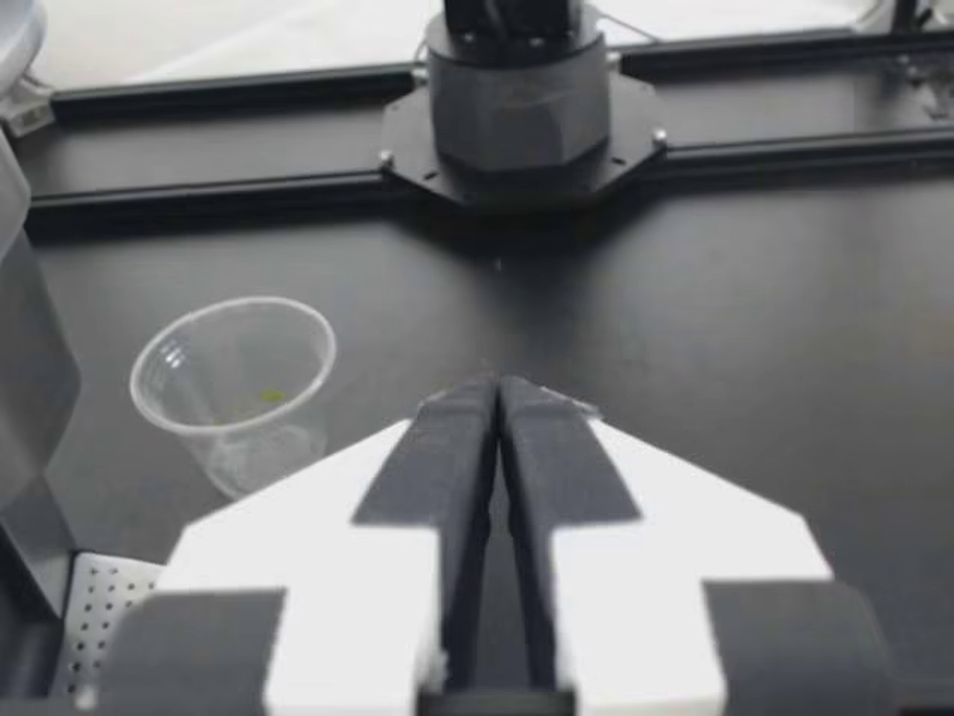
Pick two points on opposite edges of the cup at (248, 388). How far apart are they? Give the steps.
True size: about 8.5 cm
Edge pixels: (165, 430), (336, 345)
Apparent size = sqrt((336 - 165)^2 + (430 - 345)^2) = 191 px
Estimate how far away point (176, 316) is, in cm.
57.6
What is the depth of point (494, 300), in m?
0.57
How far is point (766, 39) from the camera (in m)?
0.76
